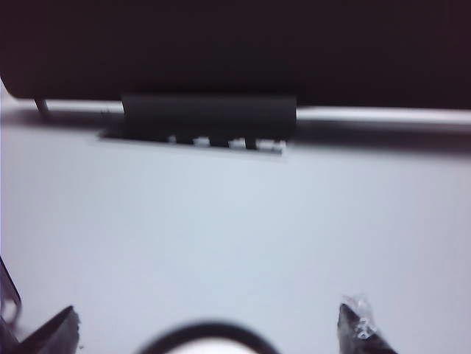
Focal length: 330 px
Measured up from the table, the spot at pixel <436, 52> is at 11.3 cm.
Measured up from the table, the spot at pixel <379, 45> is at 12.5 cm.
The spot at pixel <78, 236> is 0.0 cm above the table.
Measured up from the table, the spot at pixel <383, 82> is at 7.3 cm.
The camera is 23.8 cm above the table.
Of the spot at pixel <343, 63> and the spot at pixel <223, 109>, the spot at pixel <223, 109> is lower.
